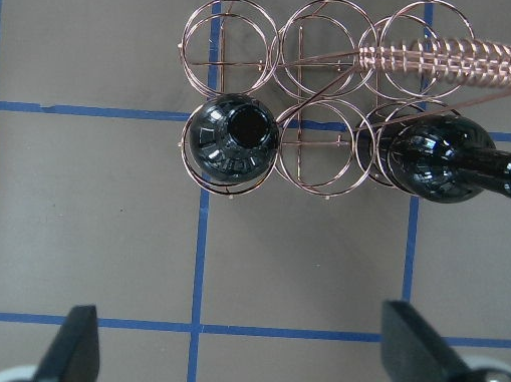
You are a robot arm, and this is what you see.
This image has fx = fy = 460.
**Question:** In a straight line, how far is the bottle at [234, 133] from the fingertips? No need to be exact.
**Answer:** approx 12 centimetres

